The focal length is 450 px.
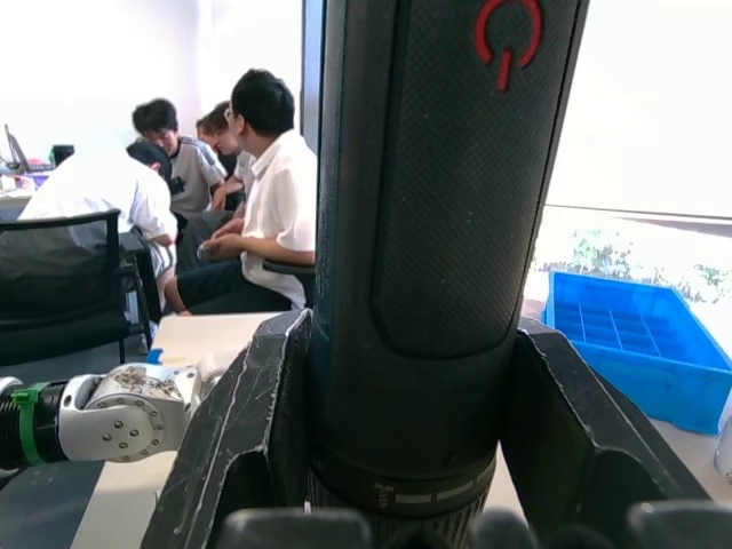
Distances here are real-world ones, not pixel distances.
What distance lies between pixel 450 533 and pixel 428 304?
1.84 inches

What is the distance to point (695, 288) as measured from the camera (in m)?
1.003

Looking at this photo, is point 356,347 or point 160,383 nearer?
point 356,347

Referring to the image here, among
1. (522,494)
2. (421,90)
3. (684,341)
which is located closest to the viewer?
(421,90)

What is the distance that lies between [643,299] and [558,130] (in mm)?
755

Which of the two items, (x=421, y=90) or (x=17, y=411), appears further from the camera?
(x=17, y=411)

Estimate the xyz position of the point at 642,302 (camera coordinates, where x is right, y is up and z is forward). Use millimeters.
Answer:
(425, -46, 697)

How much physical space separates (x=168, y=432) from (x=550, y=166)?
1.069 feet

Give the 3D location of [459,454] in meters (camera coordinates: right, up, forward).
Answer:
(0.015, -0.030, 0.075)

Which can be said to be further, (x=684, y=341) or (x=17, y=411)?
(x=684, y=341)

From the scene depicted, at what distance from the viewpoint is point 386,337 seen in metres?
0.065

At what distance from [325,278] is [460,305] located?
0.020 metres

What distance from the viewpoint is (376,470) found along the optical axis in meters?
0.075

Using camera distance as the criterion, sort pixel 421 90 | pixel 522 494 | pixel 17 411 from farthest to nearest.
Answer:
pixel 17 411 → pixel 522 494 → pixel 421 90

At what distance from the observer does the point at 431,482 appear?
76 mm

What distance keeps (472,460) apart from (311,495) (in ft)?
0.098

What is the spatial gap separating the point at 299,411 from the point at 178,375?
29.6cm

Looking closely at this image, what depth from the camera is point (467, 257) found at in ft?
0.201

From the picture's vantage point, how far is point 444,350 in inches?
2.60

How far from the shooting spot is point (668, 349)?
57.2 centimetres

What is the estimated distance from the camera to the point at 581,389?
6.5cm

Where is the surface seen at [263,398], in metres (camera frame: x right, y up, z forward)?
(-0.014, -0.017, 0.062)

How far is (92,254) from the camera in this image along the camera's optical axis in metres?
1.285
